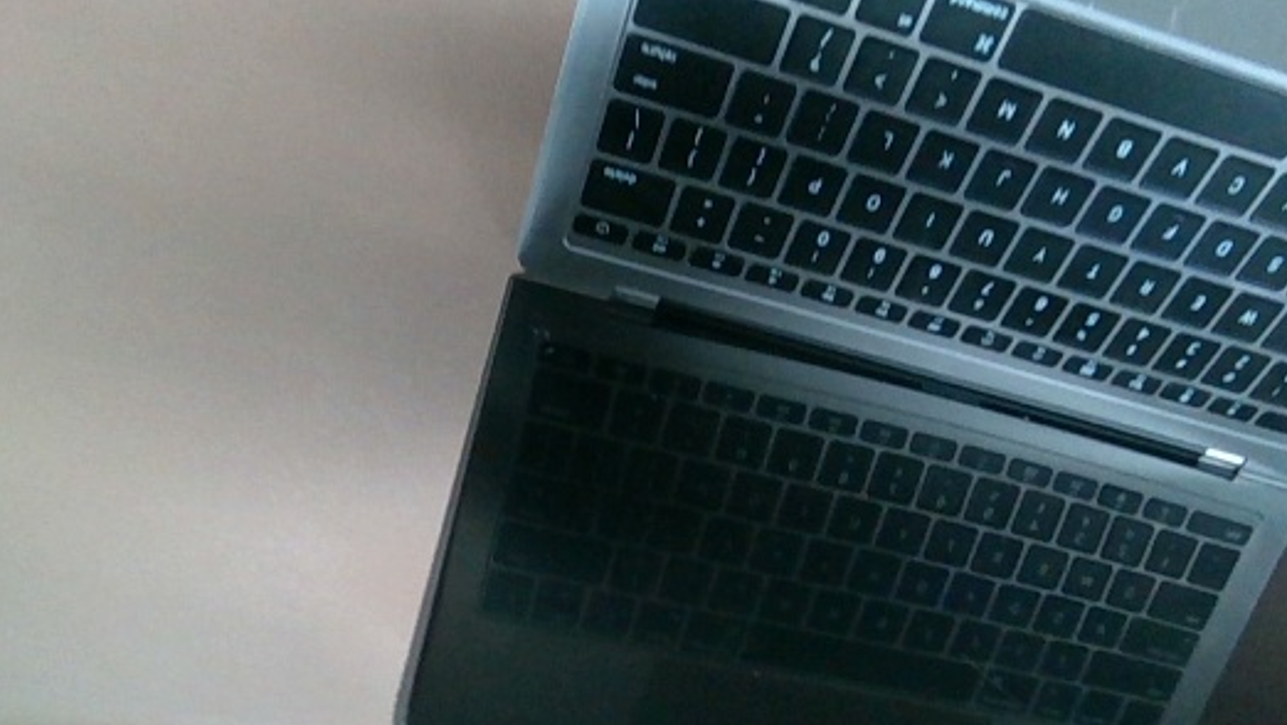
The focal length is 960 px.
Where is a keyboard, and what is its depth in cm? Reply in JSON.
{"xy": [849, 131], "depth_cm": 27.8}
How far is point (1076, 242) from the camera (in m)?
0.30
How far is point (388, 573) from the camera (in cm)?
39.6
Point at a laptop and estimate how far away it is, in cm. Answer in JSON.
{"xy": [930, 366], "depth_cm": 32.3}
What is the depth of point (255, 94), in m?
0.28
